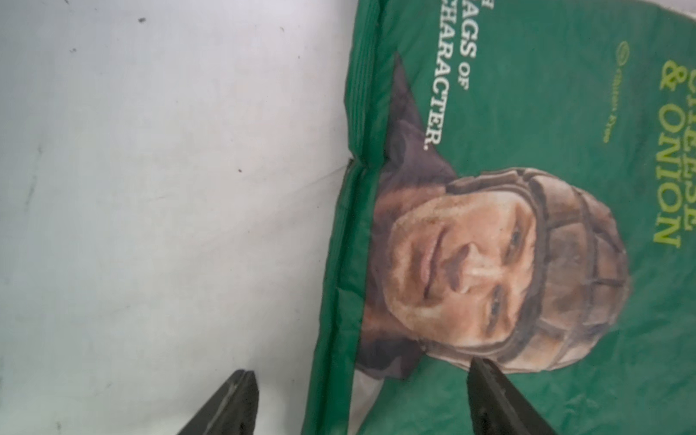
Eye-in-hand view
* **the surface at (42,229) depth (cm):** 8.4
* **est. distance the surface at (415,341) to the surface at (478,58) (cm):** 9.4
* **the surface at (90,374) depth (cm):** 8.7
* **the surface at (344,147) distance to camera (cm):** 10.5
